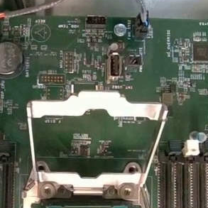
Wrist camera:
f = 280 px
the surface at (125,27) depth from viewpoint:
184 mm
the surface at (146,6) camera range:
205 mm
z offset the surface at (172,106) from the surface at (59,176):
26 mm
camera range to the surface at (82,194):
160 mm
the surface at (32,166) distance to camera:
163 mm
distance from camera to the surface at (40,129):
168 mm
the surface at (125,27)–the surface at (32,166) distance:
105 mm
